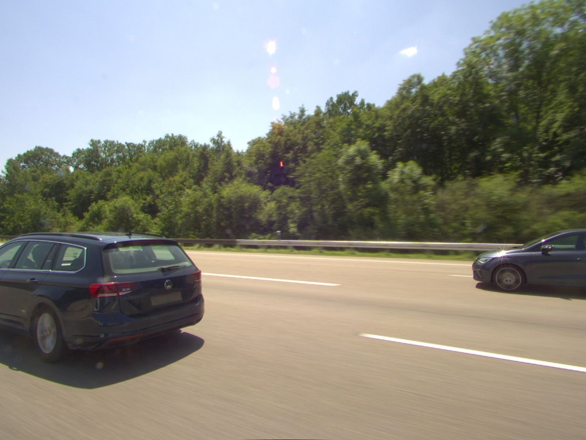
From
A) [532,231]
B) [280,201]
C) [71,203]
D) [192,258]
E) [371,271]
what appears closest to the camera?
[192,258]

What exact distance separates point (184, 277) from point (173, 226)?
34.4 metres

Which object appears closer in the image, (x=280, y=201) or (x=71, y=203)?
(x=280, y=201)

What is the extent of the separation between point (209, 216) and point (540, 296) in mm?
28028

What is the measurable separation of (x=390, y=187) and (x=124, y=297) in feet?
75.4

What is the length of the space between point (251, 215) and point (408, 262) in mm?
17252

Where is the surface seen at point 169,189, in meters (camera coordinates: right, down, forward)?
(-16.87, -4.01, 48.83)

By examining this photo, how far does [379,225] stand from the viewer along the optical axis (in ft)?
86.8

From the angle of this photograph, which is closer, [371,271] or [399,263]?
[371,271]

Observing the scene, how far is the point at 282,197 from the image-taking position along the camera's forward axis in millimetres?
29541

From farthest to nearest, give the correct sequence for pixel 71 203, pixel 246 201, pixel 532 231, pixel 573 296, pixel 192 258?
1. pixel 71 203
2. pixel 246 201
3. pixel 532 231
4. pixel 573 296
5. pixel 192 258

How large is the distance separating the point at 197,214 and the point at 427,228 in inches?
794

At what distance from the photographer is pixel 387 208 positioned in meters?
24.9

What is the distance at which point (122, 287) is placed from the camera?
3.44 m

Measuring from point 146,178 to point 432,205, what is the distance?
4587 centimetres

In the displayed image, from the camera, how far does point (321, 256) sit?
787 inches

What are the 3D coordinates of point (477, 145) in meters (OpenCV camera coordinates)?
(17.68, -6.83, 35.05)

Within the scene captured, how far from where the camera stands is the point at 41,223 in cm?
4930

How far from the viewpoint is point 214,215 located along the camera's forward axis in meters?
32.4

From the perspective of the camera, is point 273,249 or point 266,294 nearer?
point 266,294

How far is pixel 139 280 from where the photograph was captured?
336 centimetres

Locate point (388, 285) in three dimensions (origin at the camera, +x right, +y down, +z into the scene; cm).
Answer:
(251, 168, 956)

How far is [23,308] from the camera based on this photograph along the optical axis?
4329 millimetres
